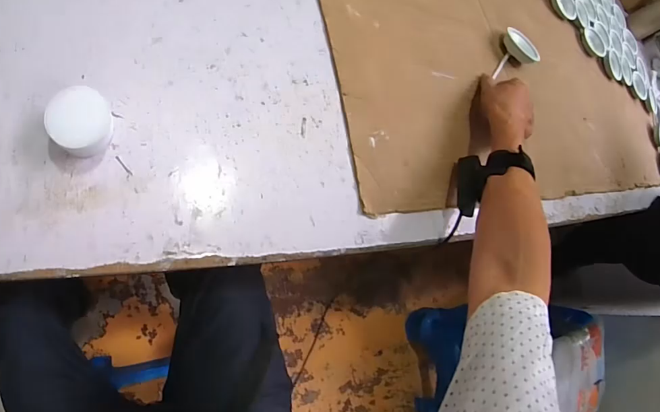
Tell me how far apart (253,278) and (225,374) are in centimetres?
13.9

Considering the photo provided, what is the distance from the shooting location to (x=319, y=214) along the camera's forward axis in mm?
442

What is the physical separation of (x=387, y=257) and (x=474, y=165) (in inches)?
33.64

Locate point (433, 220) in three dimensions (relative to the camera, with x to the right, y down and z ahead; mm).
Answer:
(129, 17, 503)

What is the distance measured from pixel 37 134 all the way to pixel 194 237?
0.658 ft

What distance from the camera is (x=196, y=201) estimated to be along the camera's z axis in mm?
392

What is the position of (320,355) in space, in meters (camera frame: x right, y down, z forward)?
(-0.014, 0.448, 1.192)

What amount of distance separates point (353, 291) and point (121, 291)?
0.68 m

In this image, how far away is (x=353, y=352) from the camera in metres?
1.25

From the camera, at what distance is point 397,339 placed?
1.32 meters

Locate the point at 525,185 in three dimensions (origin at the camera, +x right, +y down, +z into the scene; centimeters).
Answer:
(21.0, -2.3, 40.6)

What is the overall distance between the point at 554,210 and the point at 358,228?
375 millimetres

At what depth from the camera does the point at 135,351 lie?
38.62 inches

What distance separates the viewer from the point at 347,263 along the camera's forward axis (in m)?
1.24

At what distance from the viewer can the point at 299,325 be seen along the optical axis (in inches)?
46.31

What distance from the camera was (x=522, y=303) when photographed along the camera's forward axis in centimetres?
30.4

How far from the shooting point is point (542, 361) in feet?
0.87

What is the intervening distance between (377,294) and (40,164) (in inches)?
43.54
